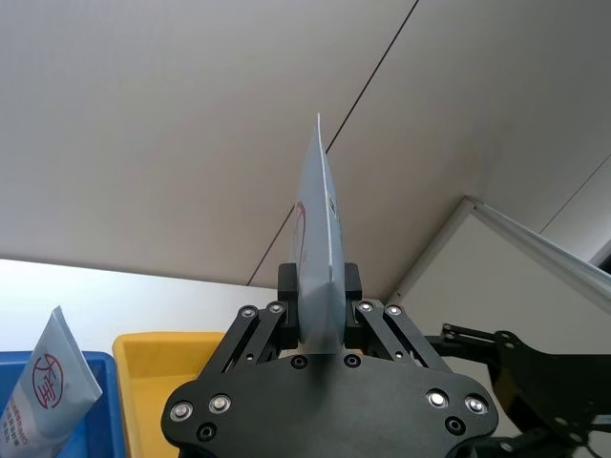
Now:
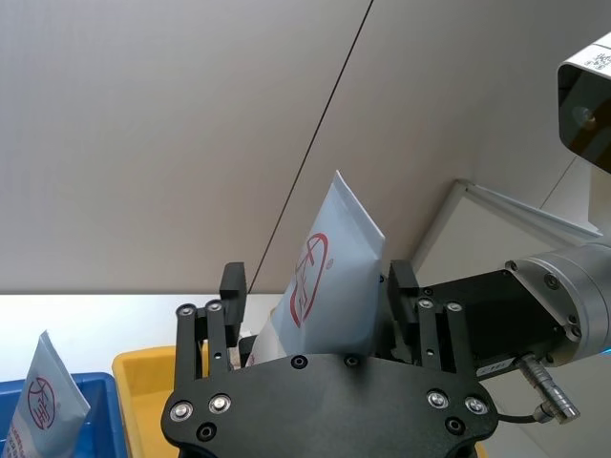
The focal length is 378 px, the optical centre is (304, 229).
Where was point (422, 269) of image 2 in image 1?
[420, 280]
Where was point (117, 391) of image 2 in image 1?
[117, 373]
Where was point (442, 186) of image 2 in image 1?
[451, 201]
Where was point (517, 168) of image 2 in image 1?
[525, 192]
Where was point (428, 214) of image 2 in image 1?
[433, 226]
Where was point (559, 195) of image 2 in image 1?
[560, 222]
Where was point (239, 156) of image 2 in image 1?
[259, 147]
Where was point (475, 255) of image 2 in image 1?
[476, 273]
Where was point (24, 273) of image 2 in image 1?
[28, 240]
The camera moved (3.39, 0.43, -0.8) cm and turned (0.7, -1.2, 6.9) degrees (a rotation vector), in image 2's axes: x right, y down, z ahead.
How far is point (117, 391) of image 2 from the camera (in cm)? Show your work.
Same point in image 1: (117, 373)
Lens distortion: small
Without the rotation = (117, 373) rotated by (-0.7, 1.2, -6.9) degrees = (145, 398)
Parallax in x = 145 - 117 = 28 px
Pixels from centre = 145 - 304 = -159 px
Depth = (focal length * move right - pixels from centre * move ahead) / parallax = (378 * 3.39 - (-159) * (-0.8)) / 28 = (1281.42 - 127.2) / 28 = 1154.22 / 28 = 41.2 cm
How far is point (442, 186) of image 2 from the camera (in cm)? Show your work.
Same point in image 1: (451, 201)
Lens distortion: small
Without the rotation = (451, 201) rotated by (-0.7, 1.2, -6.9) degrees = (456, 187)
Parallax in x = 456 - 442 = 14 px
Pixels from centre = 456 - 304 = 152 px
Depth = (focal length * move right - pixels from centre * move ahead) / parallax = (378 * 3.39 - 152 * (-0.8)) / 14 = (1281.42 - (-121.6)) / 14 = 1403.02 / 14 = 100.2 cm
